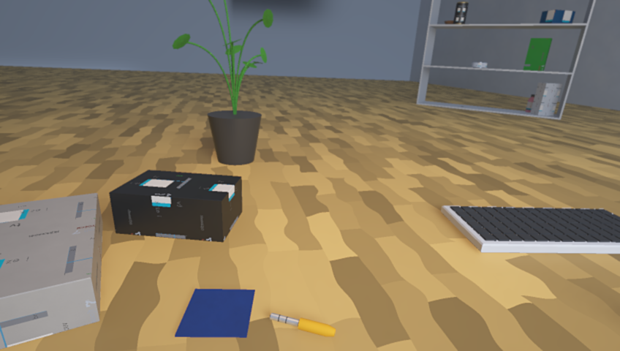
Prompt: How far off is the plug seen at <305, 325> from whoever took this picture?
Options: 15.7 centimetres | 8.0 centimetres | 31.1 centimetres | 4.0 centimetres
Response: 31.1 centimetres

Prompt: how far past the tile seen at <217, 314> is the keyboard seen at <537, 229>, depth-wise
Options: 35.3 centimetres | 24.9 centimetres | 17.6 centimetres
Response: 17.6 centimetres

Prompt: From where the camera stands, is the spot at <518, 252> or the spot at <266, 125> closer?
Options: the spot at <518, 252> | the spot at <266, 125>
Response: the spot at <518, 252>

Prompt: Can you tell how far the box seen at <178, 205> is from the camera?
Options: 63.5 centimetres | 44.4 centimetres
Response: 44.4 centimetres

